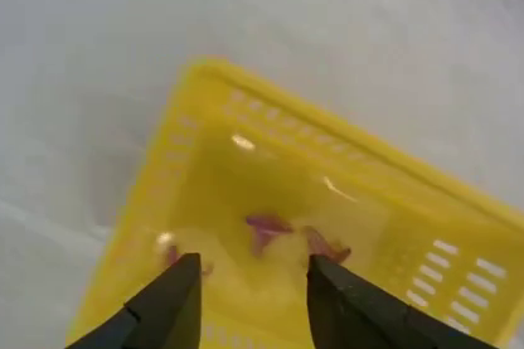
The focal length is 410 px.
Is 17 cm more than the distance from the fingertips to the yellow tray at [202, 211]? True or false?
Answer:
true
